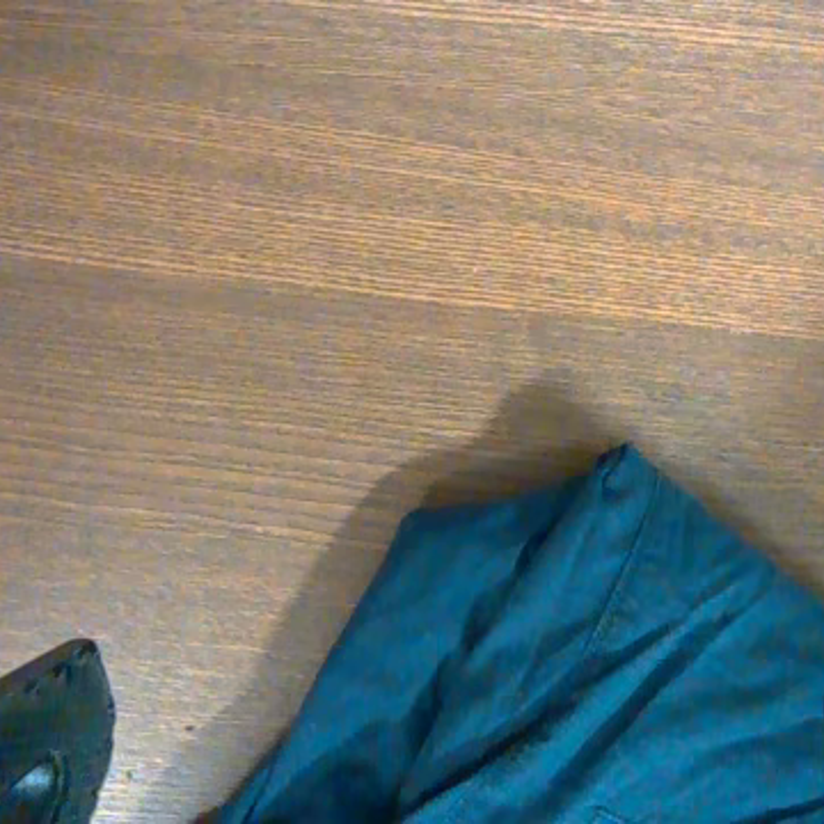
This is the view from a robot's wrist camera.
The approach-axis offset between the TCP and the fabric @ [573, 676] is 14.8 centimetres.
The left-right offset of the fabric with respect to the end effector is 3.8 centimetres right.
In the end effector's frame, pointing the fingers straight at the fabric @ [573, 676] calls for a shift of 3.8 centimetres right and 15.1 centimetres down.
